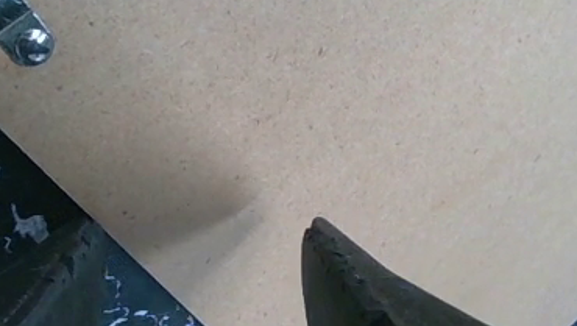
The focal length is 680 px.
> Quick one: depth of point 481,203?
That's 0.242 m.
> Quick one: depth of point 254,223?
That's 0.176 m.
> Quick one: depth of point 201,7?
That's 0.130 m.
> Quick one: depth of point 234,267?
That's 0.181 m.
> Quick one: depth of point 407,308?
That's 0.094 m.
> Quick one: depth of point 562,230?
That's 0.299 m.
